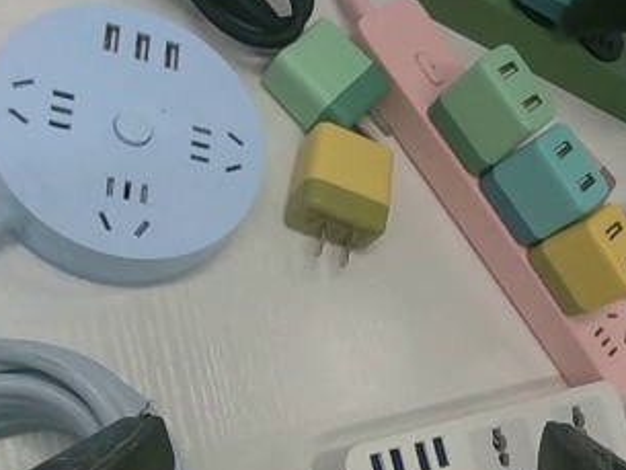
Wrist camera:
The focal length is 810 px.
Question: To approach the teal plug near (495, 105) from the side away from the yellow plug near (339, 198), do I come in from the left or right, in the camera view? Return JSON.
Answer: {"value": "right"}

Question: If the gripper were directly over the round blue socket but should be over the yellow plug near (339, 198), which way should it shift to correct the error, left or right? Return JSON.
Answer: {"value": "right"}

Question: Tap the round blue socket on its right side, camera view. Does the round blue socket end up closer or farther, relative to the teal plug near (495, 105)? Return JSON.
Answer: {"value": "farther"}

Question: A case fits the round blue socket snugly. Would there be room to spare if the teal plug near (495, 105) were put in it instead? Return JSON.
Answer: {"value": "yes"}

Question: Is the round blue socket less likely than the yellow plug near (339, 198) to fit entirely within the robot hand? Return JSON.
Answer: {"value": "yes"}

